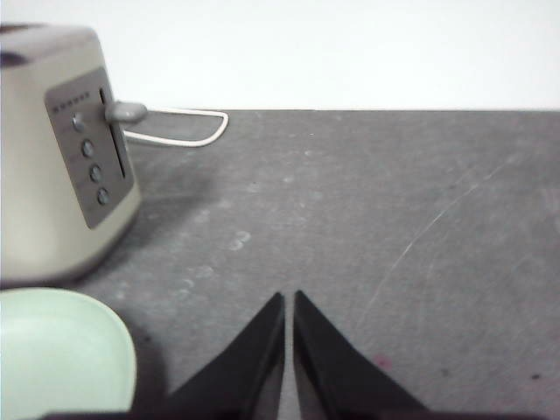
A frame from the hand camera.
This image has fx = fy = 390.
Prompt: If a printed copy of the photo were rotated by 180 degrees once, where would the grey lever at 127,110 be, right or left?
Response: Right.

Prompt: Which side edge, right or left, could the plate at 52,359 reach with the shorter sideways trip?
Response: Left.

